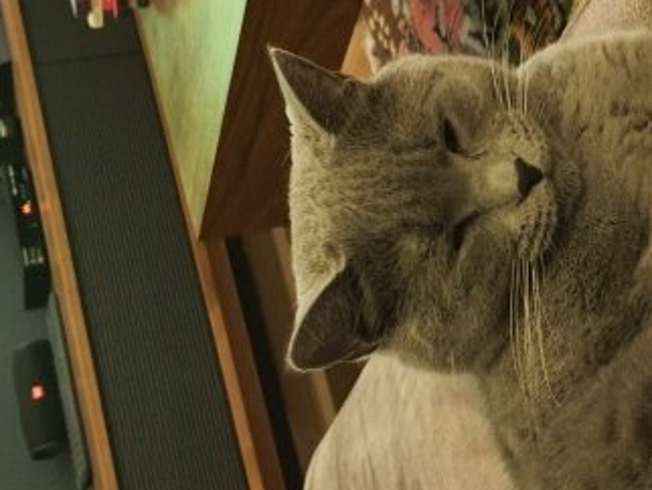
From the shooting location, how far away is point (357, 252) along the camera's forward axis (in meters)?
1.00

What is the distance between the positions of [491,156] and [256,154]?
1.02 metres

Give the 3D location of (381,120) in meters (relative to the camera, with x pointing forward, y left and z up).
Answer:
(1.02, -0.05, 0.12)

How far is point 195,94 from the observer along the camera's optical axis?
1951 mm

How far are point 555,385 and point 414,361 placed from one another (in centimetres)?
18

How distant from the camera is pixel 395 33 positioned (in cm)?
229

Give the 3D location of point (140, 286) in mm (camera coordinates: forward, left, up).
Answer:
(2470, 401, -86)

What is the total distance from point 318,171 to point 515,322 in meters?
0.26

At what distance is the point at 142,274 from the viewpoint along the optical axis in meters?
2.48

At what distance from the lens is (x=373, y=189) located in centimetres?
99

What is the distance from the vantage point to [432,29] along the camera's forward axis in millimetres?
2140

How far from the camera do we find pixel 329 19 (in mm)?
1652

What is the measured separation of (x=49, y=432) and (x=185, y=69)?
3.94 ft

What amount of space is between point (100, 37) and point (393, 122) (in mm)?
1826

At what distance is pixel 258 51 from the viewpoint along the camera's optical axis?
1.65 metres

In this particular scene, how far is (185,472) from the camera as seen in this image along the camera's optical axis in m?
2.33

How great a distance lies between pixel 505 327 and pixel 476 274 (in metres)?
0.06

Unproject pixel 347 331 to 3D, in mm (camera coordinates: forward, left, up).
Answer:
(1001, -22, -78)
